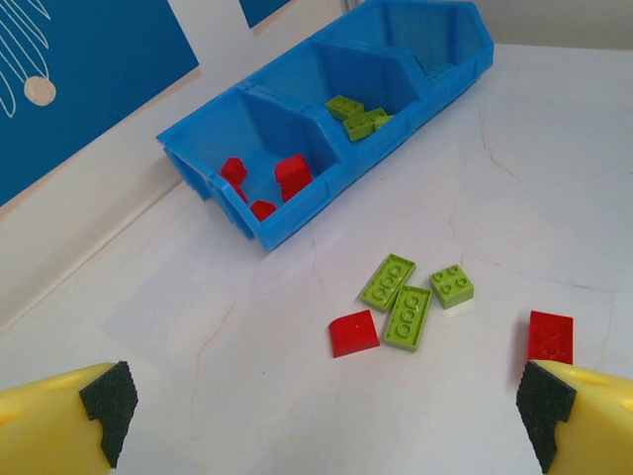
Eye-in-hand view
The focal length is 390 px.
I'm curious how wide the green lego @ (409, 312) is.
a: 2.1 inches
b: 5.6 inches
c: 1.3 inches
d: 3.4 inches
c
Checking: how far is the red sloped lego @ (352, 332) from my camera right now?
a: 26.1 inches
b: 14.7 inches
b
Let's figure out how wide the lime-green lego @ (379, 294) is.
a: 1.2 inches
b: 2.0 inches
a
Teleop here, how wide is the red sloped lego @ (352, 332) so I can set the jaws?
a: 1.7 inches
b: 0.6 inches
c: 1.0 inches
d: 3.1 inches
a
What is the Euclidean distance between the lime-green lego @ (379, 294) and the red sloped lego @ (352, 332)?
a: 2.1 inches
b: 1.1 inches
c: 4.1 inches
a
